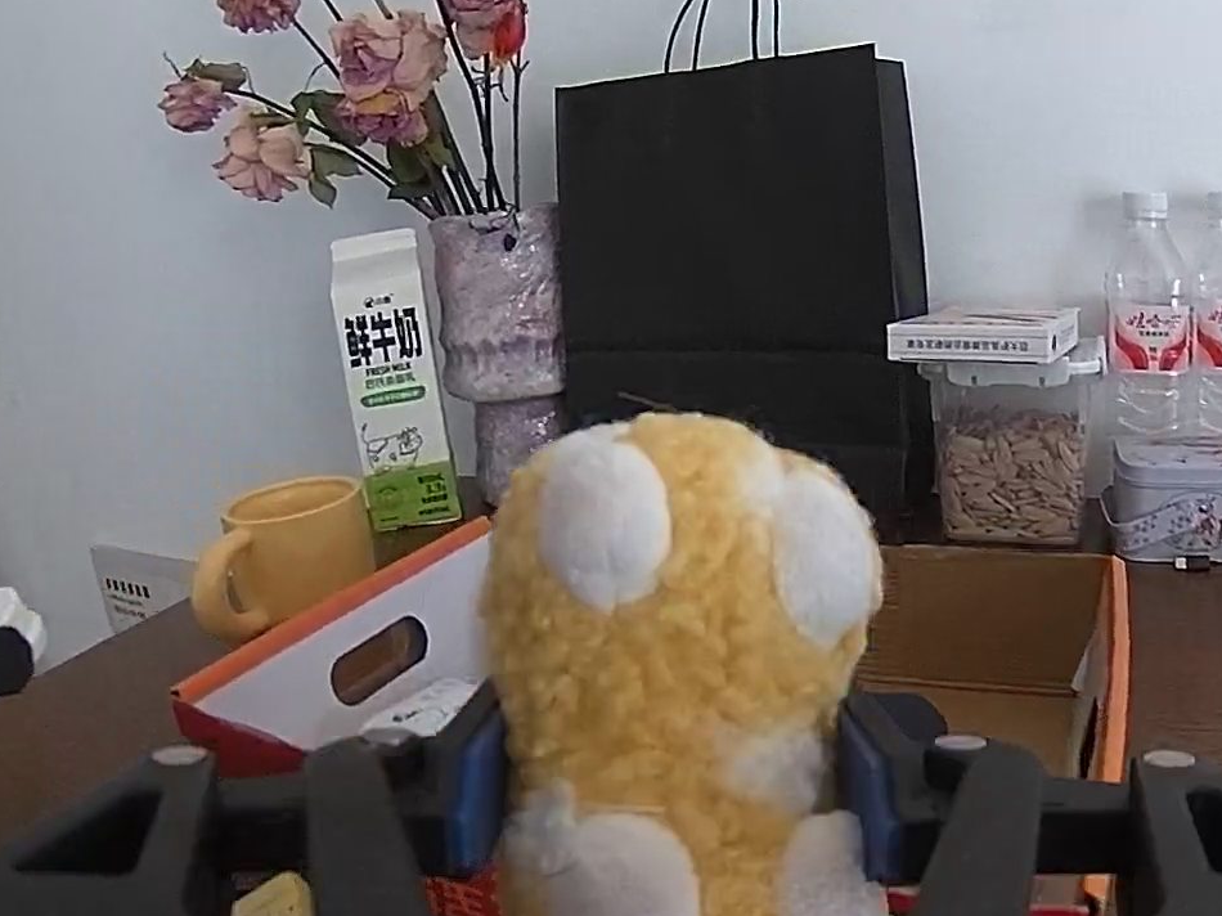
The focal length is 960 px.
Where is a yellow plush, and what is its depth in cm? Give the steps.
Pixel: (683, 578)
Endpoints: (498, 693), (845, 689)
Size in pixels = √((845 − 498)² + (693 − 689)²) = 347 px
Physical size ≈ 4.2 cm
Distance from the camera = focal length × physical size / size in pixels = 960 × 4.2 / 347 = 11.6 cm
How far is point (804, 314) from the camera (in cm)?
62.1
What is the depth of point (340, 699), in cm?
40.1
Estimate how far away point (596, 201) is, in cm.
67.1
